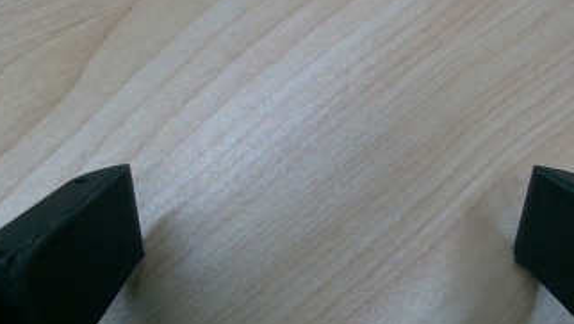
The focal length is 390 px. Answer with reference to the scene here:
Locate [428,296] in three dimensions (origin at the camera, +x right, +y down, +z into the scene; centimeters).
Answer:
(3.4, 3.2, 9.0)

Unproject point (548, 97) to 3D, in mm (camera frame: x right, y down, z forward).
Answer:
(78, -20, 114)

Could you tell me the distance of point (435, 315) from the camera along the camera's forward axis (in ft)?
0.287

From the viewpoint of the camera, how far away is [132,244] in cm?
8.1

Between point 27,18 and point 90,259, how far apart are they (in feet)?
0.341

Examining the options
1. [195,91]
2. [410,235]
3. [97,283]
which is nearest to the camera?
[97,283]

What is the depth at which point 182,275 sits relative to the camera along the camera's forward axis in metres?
0.093

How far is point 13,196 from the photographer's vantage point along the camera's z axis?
10.3 centimetres

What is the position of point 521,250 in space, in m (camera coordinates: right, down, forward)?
(0.057, 0.021, 0.091)

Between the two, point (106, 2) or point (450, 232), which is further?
point (106, 2)

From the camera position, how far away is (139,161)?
0.107 m

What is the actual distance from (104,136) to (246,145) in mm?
41

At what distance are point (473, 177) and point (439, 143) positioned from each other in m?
0.013

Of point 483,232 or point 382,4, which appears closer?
point 483,232

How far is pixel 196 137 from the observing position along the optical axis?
110 millimetres

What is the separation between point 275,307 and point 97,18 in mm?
109

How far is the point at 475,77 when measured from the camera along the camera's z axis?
0.387ft

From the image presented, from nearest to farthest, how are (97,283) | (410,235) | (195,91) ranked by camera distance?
1. (97,283)
2. (410,235)
3. (195,91)

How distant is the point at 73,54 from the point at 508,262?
0.455 ft

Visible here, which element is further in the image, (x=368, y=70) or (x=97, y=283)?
(x=368, y=70)

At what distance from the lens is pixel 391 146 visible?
10.8cm

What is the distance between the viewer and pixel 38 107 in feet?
0.378

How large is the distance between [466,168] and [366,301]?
0.046 m
